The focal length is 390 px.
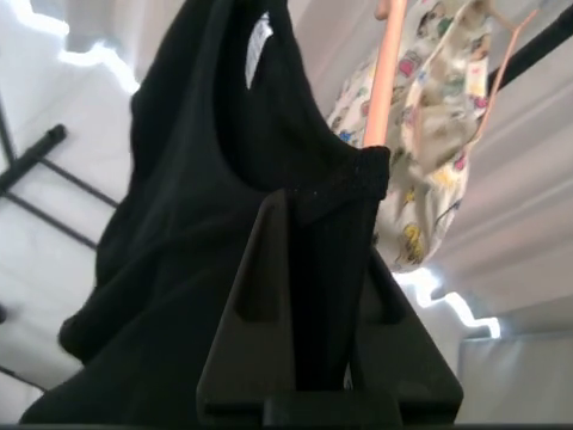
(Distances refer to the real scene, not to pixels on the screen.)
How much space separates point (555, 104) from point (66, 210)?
1339 millimetres

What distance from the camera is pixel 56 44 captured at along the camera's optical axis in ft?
4.197

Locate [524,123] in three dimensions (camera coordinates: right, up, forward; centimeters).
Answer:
(60.8, 23.4, 99.6)

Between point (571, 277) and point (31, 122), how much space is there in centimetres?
180.1

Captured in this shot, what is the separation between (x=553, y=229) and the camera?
3.889ft

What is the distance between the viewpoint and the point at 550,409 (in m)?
1.234

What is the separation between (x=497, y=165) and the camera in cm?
110.9

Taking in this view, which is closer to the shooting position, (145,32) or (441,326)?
(145,32)

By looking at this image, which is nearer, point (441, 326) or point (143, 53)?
point (143, 53)

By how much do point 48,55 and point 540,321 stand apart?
1.982 metres

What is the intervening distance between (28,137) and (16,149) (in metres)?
0.053

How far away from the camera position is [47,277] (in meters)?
1.029

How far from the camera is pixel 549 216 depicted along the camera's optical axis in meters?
1.161

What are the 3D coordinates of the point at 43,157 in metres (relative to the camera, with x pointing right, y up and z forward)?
(-0.742, 0.178, 1.139)

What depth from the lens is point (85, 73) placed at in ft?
4.250

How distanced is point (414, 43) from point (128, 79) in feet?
3.862

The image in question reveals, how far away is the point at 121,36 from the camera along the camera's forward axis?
1.266 m

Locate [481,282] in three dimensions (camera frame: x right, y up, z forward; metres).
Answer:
(0.753, -0.259, 1.502)

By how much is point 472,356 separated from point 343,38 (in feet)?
4.365

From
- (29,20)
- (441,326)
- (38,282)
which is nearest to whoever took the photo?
(38,282)

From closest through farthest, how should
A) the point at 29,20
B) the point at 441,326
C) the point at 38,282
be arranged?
the point at 38,282
the point at 29,20
the point at 441,326

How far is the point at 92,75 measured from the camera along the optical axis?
1305 mm
